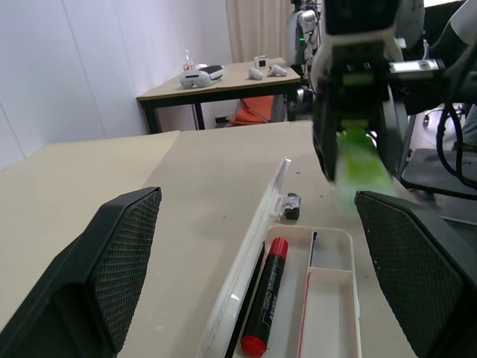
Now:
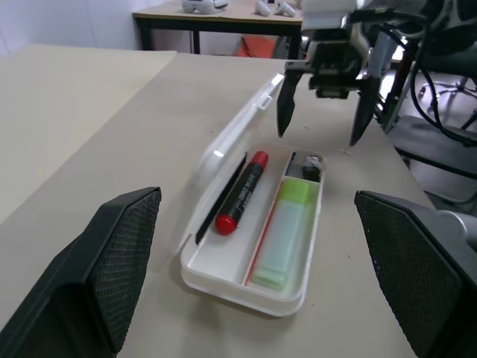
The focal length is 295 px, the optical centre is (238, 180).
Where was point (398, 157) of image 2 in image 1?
hidden
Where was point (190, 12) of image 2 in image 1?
[189, 87]
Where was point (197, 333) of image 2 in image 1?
out of view
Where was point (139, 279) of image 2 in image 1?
on the gripper
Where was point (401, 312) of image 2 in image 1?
on the gripper
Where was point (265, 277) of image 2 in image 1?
out of view
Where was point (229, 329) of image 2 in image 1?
out of view
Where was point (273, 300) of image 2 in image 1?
out of view
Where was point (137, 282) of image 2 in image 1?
on the gripper
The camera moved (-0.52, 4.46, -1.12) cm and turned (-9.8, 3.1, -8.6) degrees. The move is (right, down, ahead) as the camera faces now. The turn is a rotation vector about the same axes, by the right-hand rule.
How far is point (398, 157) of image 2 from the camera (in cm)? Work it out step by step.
Match in image 1: hidden, so can't triangulate
Estimated depth: about 35.4 cm
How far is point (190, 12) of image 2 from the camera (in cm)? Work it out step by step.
Match in image 1: (189, 87)
Lens distortion: small
Corrected for the turn = (189, 87) rotated by (9.8, -3.1, 8.6) degrees = (188, 18)
Parallax in y = 18 - 12 = 6 px, too small to triangulate
Estimated depth: about 120.4 cm
